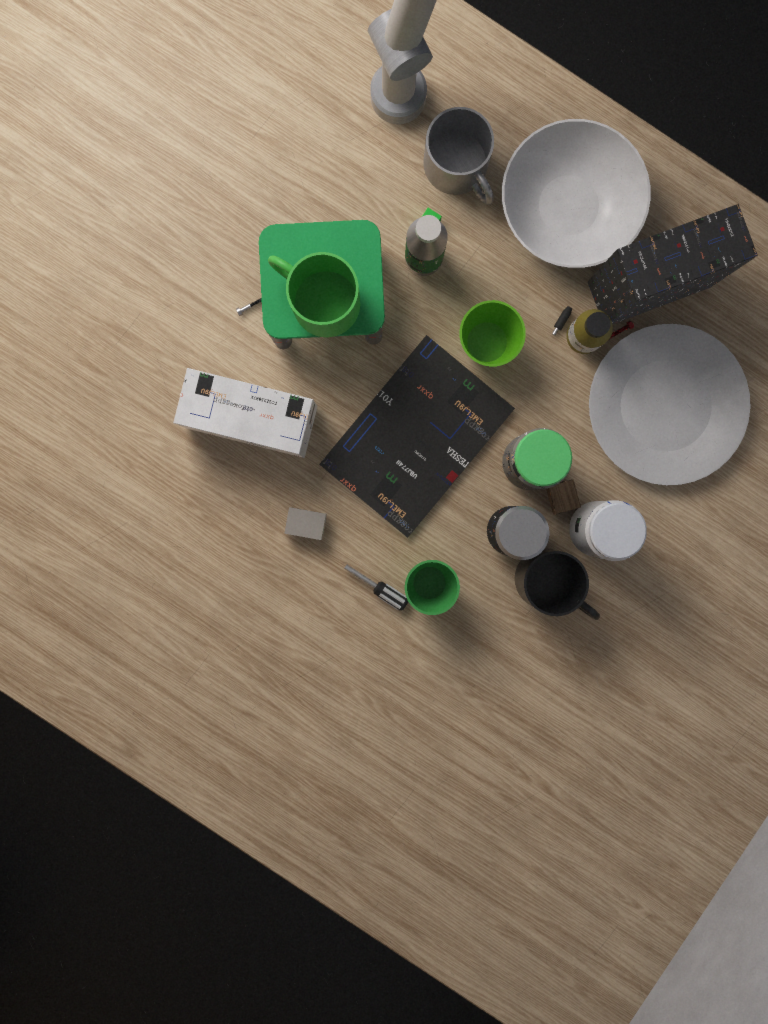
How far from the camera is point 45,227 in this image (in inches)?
58.16

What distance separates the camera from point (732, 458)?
1.478 m

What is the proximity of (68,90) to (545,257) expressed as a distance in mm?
667

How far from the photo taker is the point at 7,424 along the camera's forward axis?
147.8cm

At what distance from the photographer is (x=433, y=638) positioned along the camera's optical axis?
4.855 feet

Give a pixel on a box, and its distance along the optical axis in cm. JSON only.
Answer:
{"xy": [672, 264], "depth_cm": 128.8}

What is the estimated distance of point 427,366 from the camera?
1.467m

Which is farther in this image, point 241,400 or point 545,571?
point 545,571

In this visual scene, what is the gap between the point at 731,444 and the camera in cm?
145.9

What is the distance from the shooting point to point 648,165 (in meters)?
1.477

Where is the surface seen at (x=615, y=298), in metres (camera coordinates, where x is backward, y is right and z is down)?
(-1.371, 0.284, -0.262)

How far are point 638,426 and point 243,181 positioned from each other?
614 millimetres

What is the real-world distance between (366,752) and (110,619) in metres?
0.382

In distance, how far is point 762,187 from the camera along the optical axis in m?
2.275

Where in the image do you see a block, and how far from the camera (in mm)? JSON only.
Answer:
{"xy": [563, 497], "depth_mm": 1455}

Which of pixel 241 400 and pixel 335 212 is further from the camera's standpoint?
pixel 335 212

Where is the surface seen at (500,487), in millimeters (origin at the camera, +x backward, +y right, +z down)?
(-1479, 154, -32)

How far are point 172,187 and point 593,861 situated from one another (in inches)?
41.41

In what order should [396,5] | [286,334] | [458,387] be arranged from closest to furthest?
[396,5], [286,334], [458,387]
